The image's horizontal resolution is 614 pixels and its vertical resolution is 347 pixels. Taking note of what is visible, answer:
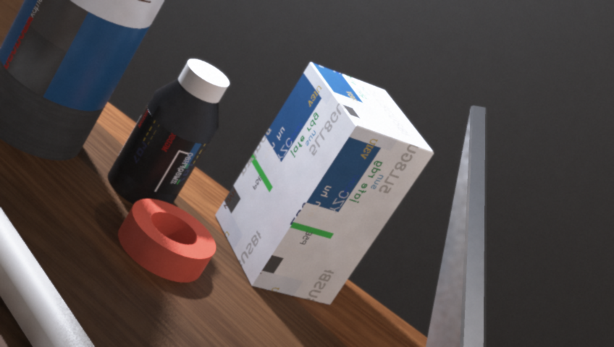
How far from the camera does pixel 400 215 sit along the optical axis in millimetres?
1124

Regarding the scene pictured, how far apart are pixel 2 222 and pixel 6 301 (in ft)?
0.157

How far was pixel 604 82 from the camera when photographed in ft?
3.415

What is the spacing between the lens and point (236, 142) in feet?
3.811

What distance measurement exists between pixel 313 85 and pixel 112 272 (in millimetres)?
181

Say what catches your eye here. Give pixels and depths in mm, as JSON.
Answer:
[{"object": "box", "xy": [321, 185], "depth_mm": 771}]

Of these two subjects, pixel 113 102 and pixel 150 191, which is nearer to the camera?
pixel 150 191

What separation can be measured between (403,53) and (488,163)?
12.2 centimetres

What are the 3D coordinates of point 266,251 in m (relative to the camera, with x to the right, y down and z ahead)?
(-0.026, 0.050, 0.795)

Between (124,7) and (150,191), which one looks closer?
(124,7)

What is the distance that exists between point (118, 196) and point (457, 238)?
34.3 cm

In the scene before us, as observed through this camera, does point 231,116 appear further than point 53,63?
Yes

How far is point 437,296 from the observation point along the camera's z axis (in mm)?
618

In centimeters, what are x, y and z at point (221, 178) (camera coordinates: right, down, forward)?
(-8.1, 0.5, 117.5)

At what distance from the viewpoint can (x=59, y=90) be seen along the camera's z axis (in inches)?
30.30

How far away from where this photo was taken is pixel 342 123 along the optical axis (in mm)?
765

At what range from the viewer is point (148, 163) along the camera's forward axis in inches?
31.30

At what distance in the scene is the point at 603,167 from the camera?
1056 millimetres
